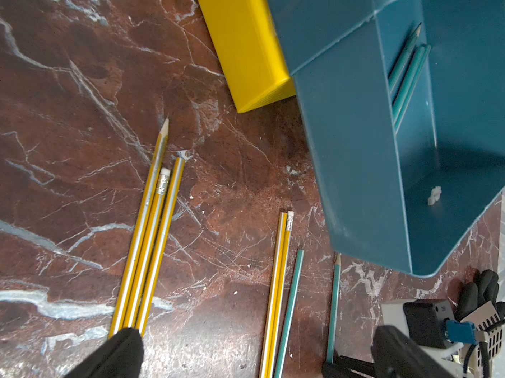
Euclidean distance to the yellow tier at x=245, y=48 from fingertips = 0.172 meters
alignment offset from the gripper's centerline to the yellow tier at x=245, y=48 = left 0.008 meters; up 0.102 meters
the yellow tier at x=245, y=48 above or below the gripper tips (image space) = above
